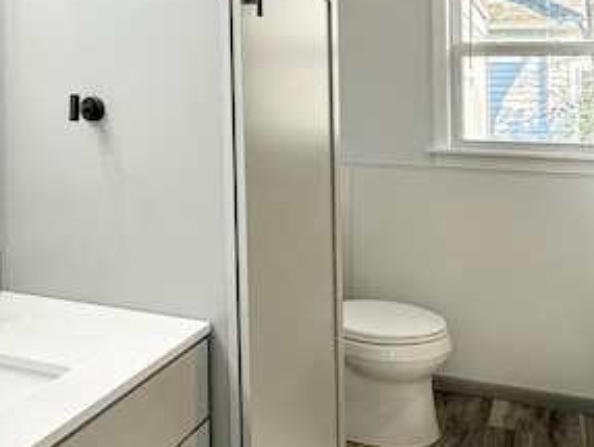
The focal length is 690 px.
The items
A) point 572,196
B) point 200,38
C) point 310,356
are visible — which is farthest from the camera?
point 572,196

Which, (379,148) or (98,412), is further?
(379,148)

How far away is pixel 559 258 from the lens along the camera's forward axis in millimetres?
2885

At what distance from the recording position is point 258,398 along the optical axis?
1535mm

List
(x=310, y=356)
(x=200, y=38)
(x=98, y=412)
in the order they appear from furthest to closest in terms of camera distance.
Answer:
(x=310, y=356) → (x=200, y=38) → (x=98, y=412)

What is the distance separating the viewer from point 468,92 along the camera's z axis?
3.04 m

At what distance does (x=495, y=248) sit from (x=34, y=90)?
2.09m

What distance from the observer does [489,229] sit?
9.84 ft

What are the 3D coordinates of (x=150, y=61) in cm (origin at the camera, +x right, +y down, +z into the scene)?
(-30, -34, 144)

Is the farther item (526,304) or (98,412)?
(526,304)

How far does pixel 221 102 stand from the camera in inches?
54.9

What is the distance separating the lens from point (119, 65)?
58.0 inches

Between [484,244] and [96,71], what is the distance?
2.02m

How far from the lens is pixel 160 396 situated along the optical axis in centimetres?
132

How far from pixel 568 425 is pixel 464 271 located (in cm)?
76

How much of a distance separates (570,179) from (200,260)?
194 centimetres

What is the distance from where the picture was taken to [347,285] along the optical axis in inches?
131

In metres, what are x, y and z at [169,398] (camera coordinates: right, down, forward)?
(-0.23, 0.32, 1.34)

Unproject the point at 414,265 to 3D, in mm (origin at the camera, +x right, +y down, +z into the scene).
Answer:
(551, 186, 3175)

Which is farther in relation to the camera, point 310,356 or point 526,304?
point 526,304

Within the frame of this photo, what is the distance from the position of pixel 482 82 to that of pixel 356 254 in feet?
3.27

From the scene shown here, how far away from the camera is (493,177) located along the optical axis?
2.97 metres

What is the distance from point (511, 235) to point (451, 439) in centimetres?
88
